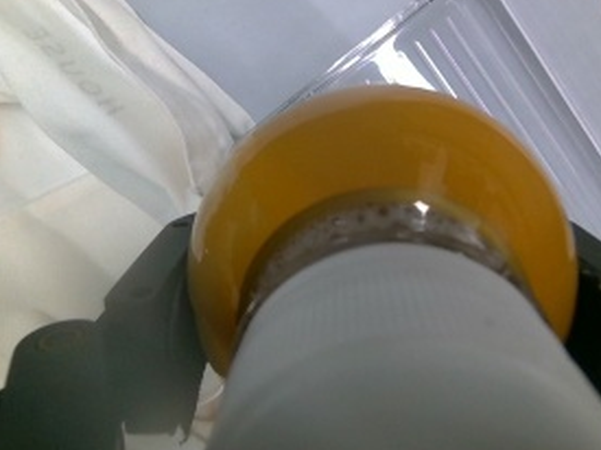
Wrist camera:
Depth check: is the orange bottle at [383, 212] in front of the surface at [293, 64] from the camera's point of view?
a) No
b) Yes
b
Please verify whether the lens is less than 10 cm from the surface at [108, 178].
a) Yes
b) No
b
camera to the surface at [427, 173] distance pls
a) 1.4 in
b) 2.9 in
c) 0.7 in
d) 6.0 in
b
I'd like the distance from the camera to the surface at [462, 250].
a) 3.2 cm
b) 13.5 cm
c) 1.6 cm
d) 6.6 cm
d
